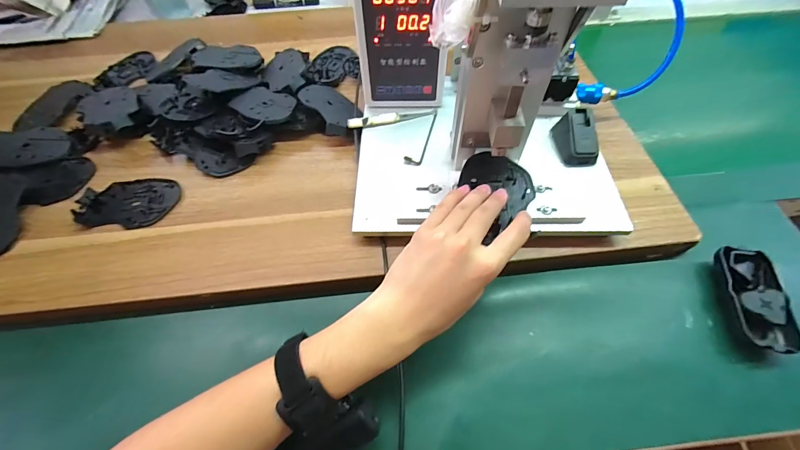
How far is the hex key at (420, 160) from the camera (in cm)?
45.1
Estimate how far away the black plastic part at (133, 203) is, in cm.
43.2
